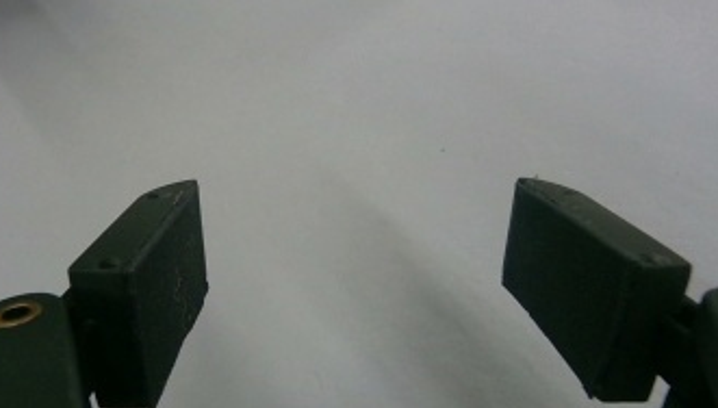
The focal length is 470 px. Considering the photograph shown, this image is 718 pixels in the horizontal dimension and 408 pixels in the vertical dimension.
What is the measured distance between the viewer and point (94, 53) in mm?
232

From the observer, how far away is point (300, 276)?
154 millimetres

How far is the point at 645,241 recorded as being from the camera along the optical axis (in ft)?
0.250

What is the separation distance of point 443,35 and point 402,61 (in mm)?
21

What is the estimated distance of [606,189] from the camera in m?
0.154

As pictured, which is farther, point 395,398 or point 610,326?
point 395,398

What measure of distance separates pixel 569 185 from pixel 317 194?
8.3cm

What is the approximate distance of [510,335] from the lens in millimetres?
135

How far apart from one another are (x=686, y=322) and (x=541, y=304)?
24mm

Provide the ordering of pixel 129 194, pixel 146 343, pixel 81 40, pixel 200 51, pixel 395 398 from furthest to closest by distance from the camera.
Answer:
pixel 81 40 → pixel 200 51 → pixel 129 194 → pixel 395 398 → pixel 146 343

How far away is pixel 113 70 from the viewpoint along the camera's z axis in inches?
8.76

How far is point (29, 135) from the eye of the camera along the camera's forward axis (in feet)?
0.688

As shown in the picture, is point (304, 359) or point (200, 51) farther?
point (200, 51)

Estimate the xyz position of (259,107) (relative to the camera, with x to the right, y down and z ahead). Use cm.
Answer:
(-4.2, -4.0, 19.5)

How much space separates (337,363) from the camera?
138mm

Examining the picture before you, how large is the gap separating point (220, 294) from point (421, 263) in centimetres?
6.7

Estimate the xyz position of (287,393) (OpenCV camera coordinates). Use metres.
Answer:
(-0.021, 0.056, 0.136)

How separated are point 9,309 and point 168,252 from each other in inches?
0.97

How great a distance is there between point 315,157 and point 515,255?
95mm

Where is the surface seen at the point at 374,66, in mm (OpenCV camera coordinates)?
(6, -56, 196)

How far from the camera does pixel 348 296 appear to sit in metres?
0.148

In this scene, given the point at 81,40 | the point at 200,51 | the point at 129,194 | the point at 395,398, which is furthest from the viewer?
the point at 81,40

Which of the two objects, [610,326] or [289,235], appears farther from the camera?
[289,235]
